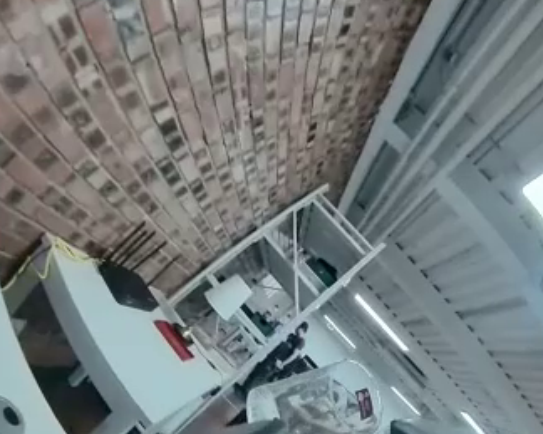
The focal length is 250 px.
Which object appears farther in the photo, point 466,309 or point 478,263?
point 466,309

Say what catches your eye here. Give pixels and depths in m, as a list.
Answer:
- cup [315, 406]: 0.168 m

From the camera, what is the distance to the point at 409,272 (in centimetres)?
300.8

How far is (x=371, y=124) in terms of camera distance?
166.9 centimetres

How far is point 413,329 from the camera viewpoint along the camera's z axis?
3.890 metres

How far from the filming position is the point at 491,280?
6.386ft

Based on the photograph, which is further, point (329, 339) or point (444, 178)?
point (329, 339)

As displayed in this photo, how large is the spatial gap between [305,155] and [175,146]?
2.571 feet

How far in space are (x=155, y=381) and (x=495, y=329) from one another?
11.542 ft

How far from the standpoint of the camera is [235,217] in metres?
1.482

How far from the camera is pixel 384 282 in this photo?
393.8 centimetres

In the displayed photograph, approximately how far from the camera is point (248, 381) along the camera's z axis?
365.0 centimetres

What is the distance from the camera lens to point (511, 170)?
1.406 meters

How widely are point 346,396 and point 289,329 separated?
1.318 metres

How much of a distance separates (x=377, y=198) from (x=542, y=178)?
1567mm

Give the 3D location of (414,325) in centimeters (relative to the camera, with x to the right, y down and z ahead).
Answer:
(254.2, 189.0, 374.1)

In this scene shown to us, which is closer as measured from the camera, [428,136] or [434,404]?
[428,136]

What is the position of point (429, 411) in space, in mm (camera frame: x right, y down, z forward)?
(2777, 3476, 3064)
